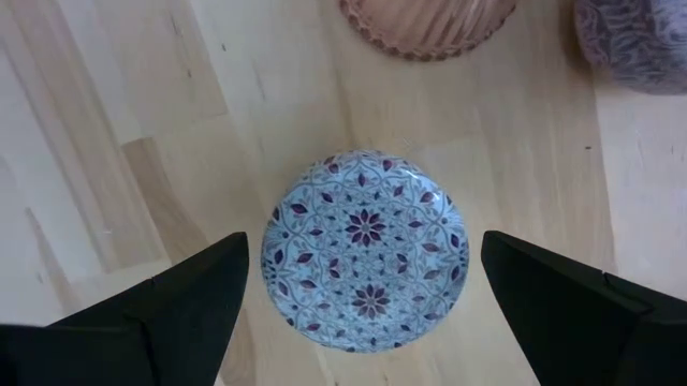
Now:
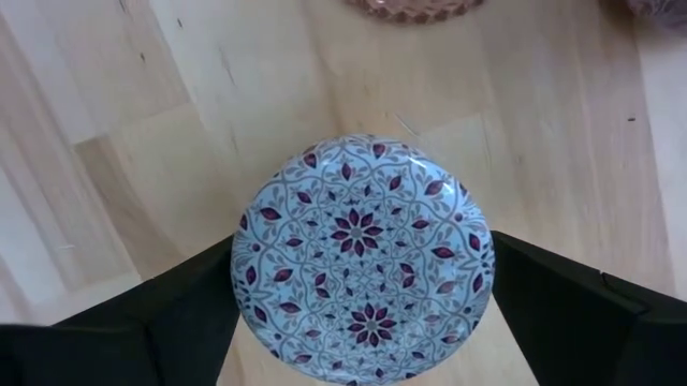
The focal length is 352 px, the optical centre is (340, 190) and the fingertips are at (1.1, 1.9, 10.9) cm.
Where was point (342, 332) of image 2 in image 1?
[347, 306]
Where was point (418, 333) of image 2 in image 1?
[406, 310]
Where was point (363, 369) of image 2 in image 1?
[361, 337]
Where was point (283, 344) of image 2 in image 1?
[299, 314]
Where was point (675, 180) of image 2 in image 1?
[621, 196]
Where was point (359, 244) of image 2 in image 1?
[366, 237]
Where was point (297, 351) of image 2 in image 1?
[310, 320]
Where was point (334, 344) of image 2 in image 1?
[340, 316]
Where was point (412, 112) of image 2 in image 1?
[414, 132]
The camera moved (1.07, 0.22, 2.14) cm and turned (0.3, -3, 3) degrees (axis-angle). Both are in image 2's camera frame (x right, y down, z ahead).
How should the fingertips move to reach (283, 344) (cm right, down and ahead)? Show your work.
In image 1: (299, 314)
Lens distortion: small
Without the rotation = (299, 314) rotated by (-0.3, 3, -3) degrees = (324, 317)
Shift in x = 324 - 283 = 41 px
Pixels from centre = 324 - 340 = -16 px
Depth = (focal length * move right - pixels from centre * move ahead) / shift = (352 * 1.07 - (-16) * 2.14) / 41 = (376.64 - (-34.24)) / 41 = 410.88 / 41 = 10.0 cm
Right of the camera = (x - centre x) * depth / focal length = (283 - 340) * 10.0 / 352 = -1.6 cm
Down from the camera = (y - centre y) * depth / focal length = (344 - 190) * 10.0 / 352 = 4.4 cm
From the fingertips = (right, down, depth) - fingertips = (-1.6, 4.4, 10.0) - (1.1, 1.9, 10.9) = (-2.7, 2.5, -0.9) cm
Would closing now pinch that exact spot? no
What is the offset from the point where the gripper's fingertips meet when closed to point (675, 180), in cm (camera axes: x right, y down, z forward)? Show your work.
In image 1: (621, 196)
Lens distortion: small
Without the rotation = (621, 196) rotated by (-0.3, 3, -3) degrees = (652, 182)
Shift in x = 652 - 675 = -23 px
Pixels from centre = 652 - 340 = 312 px
Depth = (focal length * move right - pixels from centre * move ahead) / shift = (352 * 1.07 - 312 * 2.14) / (-23) = (376.64 - 667.68) / (-23) = -291.04 / (-23) = 12.7 cm
Right of the camera ≈ 12.3 cm
Down from the camera ≈ -0.4 cm
From the fingertips = (right, down, depth) - fingertips = (12.3, -0.4, 12.7) - (1.1, 1.9, 10.9) = (11.2, -2.3, 1.8) cm
Would closing now pinch that exact spot? no
